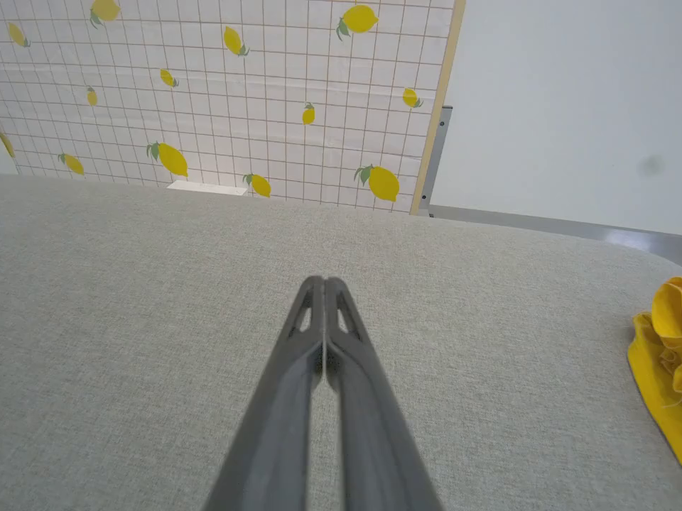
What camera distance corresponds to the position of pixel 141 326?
0.786 feet

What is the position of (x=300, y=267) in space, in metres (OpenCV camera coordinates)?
(-0.037, 0.011, 0.315)

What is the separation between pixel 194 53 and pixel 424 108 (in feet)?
1.811

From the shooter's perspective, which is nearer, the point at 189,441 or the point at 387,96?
the point at 189,441

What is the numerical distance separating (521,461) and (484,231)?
0.914ft

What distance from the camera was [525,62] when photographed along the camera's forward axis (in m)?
0.903

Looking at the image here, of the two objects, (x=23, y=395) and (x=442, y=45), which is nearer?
(x=23, y=395)

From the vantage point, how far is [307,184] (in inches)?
37.26

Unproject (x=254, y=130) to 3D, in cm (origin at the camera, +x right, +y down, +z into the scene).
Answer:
(-21.9, -31.9, 88.1)

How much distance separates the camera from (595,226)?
1.121 m

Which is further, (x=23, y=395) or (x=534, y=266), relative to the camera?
(x=534, y=266)

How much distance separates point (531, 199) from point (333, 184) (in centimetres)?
61.0

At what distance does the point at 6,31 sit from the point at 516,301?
1280mm

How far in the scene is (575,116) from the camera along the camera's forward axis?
3.151ft

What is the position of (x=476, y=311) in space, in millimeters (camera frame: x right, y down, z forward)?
(108, 45, 290)

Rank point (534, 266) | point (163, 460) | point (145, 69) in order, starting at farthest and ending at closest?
point (145, 69) → point (534, 266) → point (163, 460)

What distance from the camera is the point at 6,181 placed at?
43.9 cm

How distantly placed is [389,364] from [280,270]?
12.6 centimetres

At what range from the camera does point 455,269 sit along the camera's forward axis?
0.342m

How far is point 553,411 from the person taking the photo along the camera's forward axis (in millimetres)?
223

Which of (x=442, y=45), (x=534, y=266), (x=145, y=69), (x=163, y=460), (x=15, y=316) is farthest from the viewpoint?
(x=145, y=69)

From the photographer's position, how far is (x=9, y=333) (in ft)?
0.727

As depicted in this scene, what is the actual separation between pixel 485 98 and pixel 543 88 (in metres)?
0.139
